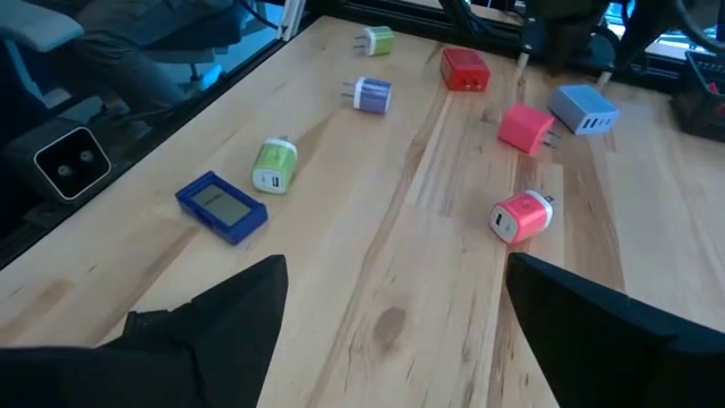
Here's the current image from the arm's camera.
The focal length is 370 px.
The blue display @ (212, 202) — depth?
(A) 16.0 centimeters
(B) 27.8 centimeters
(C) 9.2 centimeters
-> (B) 27.8 centimeters
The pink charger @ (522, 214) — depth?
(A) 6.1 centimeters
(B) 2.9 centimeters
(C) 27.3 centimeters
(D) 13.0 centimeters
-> (C) 27.3 centimeters
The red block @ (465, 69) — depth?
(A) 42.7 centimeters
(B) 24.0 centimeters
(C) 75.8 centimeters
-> (A) 42.7 centimeters
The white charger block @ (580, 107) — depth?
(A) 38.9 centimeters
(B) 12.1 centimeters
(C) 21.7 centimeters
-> (A) 38.9 centimeters
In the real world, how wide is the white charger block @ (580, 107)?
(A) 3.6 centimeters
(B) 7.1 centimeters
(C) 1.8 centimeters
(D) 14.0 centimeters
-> (B) 7.1 centimeters
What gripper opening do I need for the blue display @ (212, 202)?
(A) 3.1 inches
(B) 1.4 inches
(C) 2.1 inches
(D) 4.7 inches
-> (B) 1.4 inches
